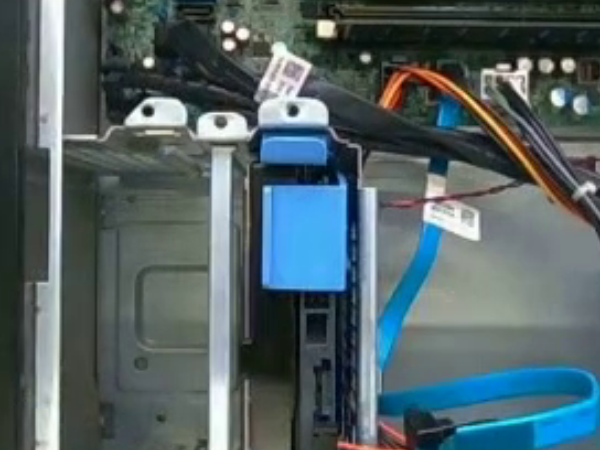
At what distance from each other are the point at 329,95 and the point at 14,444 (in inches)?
5.90

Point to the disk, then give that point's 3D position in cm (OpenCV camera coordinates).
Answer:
(303, 329), at (0.1, 2.7, 22.4)

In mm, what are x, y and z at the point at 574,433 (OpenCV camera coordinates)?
(60, 46, 191)

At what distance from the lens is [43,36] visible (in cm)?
20.8

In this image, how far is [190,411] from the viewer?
371 mm

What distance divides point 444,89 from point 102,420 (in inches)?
7.68

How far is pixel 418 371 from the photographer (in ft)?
1.246

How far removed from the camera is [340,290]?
0.223 metres

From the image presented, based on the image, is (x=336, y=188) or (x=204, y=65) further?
(x=204, y=65)

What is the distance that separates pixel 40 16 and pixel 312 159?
73 mm

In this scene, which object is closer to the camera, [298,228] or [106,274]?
[298,228]

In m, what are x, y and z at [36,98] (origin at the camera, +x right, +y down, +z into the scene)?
(-0.062, -0.030, 0.207)

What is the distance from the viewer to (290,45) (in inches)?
14.12

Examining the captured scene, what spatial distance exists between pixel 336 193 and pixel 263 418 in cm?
6.0

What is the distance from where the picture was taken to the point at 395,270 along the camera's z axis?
0.373 m

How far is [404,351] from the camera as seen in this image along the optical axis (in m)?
0.379

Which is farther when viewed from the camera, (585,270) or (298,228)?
(585,270)

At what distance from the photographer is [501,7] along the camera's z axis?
1.168ft
